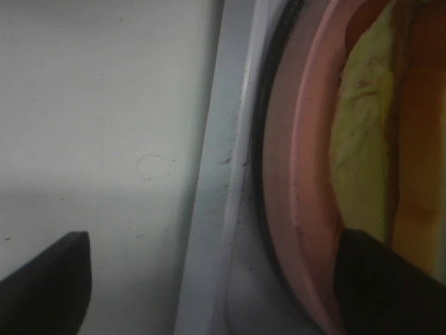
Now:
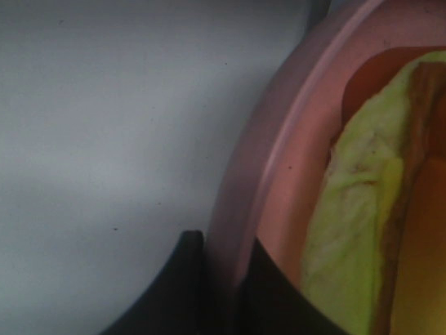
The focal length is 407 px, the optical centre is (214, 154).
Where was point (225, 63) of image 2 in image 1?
[119, 23]
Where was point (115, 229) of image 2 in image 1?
[12, 243]
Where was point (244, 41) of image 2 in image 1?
out of view
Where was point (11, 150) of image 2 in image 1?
out of view
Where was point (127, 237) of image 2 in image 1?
[31, 250]
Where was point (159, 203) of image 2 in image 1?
[65, 203]
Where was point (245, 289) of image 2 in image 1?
on the gripper
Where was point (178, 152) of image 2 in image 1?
[78, 139]
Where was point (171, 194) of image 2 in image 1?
[78, 190]
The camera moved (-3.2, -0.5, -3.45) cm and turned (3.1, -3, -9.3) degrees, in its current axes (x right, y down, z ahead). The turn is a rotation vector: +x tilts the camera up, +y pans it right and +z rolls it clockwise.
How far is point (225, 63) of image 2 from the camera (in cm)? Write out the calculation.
In image 1: (119, 23)
Lens distortion: small
Without the rotation = (119, 23) rotated by (-3.1, 3, 9.3) degrees = (162, 36)
Disparity in x = 162 - 225 = -63 px
Pixels from centre = 162 - 214 = -52 px
Depth = (focal length * move right - pixels from centre * move ahead) / disparity = (407 * (-3.2) - (-52) * (-3.45)) / (-63) = (-1302.4 - 179.4) / (-63) = -1481.8 / (-63) = 23.5 cm
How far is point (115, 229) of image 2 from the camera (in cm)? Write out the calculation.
In image 1: (12, 243)
Lens distortion: small
Without the rotation = (12, 243) rotated by (-3.1, 3, 9.3) degrees = (23, 232)
Disparity in x = 23 - 115 = -92 px
Pixels from centre = 23 - 214 = -191 px
Depth = (focal length * move right - pixels from centre * move ahead) / disparity = (407 * (-3.2) - (-191) * (-3.45)) / (-92) = (-1302.4 - 658.95) / (-92) = -1961.35 / (-92) = 21.3 cm
